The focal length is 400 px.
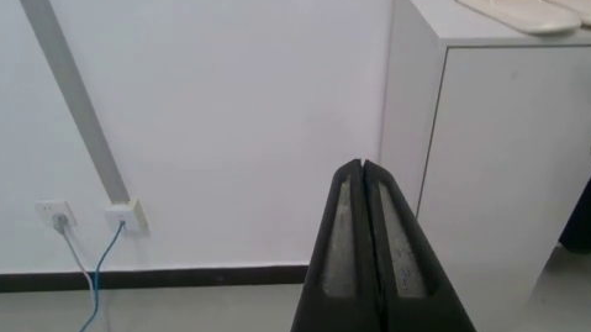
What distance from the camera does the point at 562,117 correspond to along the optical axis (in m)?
0.405

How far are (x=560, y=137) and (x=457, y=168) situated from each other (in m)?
0.117

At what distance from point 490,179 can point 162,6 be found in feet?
1.609

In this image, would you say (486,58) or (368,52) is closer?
(486,58)

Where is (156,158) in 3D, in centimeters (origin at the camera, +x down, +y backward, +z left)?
(-1.2, -72.0, 24.0)

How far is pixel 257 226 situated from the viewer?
0.813 meters

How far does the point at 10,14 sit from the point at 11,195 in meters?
0.341

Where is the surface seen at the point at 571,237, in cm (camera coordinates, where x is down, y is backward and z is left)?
(11.4, -60.0, -44.2)

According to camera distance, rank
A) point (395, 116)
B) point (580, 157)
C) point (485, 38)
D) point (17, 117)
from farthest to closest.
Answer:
point (17, 117)
point (395, 116)
point (580, 157)
point (485, 38)

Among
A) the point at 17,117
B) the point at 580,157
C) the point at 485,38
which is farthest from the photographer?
the point at 17,117

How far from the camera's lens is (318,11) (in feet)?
1.923

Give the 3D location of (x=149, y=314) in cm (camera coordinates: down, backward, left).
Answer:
(31.6, -86.3, 30.9)

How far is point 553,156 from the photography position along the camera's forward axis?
0.433 m

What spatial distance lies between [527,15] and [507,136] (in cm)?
12.1

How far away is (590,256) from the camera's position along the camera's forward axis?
0.724 meters

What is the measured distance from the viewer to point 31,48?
61.6 centimetres

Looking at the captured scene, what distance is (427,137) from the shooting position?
0.417 meters

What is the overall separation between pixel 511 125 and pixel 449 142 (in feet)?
0.218

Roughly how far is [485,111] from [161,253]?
69.9 cm

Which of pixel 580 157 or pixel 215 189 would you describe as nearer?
pixel 580 157

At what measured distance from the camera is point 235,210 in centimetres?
78.6

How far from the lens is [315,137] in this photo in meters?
0.694

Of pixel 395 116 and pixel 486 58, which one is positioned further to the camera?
pixel 395 116
